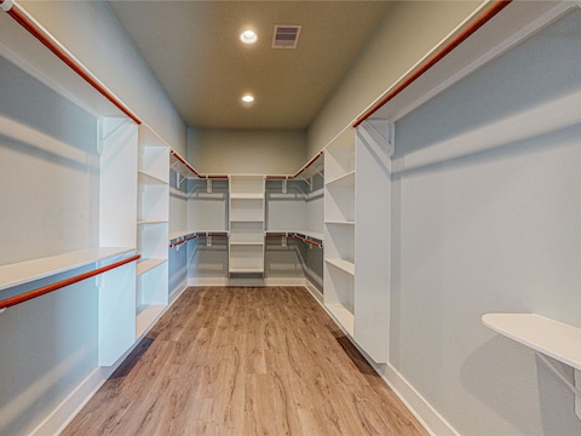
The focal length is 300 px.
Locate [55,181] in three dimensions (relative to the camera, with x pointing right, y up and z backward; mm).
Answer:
(-1218, 191, -1375)

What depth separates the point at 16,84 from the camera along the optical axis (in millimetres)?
1123

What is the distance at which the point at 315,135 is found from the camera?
4.32 metres

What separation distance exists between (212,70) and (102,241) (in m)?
2.00

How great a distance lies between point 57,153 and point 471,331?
85.8 inches

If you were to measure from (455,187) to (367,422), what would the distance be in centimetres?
134

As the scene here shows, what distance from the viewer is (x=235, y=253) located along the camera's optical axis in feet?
14.8

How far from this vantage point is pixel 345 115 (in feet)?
10.0

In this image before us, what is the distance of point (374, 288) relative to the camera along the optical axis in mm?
2099

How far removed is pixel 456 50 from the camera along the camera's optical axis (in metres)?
1.29

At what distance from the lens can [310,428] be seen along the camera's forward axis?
1.62 m

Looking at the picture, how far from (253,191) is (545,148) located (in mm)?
3753

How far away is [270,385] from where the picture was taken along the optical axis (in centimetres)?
198

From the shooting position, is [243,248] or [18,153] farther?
[243,248]

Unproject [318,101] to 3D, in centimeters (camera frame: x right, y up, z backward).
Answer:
(31, 143, -370)

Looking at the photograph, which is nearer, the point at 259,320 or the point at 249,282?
the point at 259,320

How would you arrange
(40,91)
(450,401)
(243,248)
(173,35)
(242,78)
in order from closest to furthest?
(40,91) → (450,401) → (173,35) → (242,78) → (243,248)

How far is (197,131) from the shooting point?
462 centimetres

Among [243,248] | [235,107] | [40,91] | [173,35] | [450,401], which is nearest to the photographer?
[40,91]

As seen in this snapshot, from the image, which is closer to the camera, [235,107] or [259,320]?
[259,320]

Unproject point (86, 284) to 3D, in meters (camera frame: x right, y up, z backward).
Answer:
(-1.25, -0.40, -1.65)

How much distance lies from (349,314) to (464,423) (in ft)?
3.81

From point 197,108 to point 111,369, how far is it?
10.3ft
